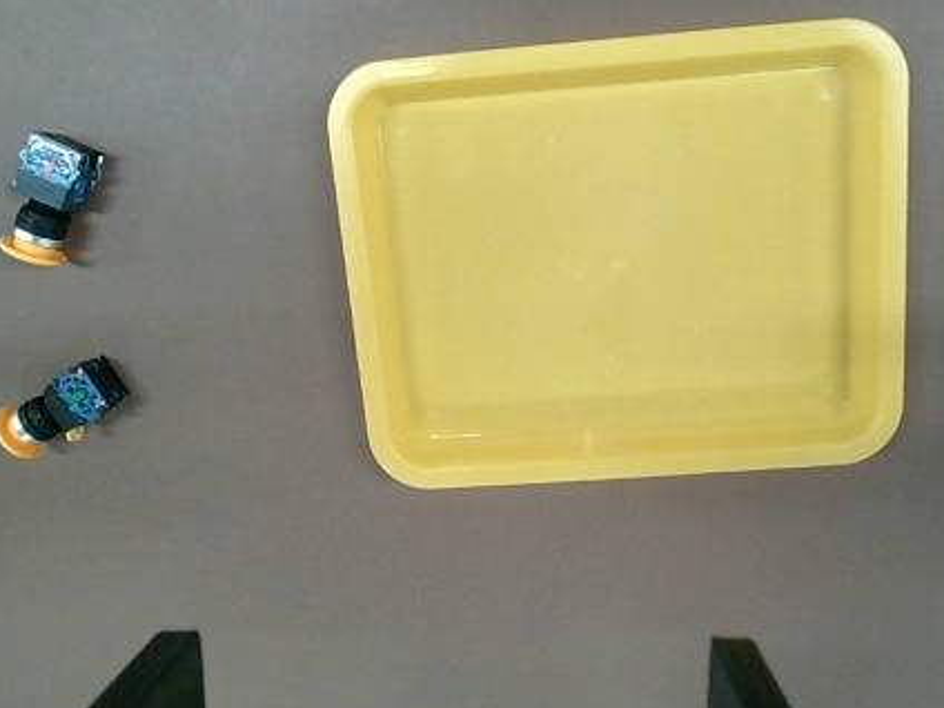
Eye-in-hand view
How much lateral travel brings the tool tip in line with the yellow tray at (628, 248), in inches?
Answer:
That's 3.2 in right.
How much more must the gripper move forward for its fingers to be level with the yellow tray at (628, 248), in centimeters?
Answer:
38.7 cm or so.
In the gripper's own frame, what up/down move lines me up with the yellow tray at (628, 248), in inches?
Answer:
Go 2.9 in up.
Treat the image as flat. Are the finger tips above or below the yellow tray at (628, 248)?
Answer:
The finger tips appear below the yellow tray at (628, 248) in the image.
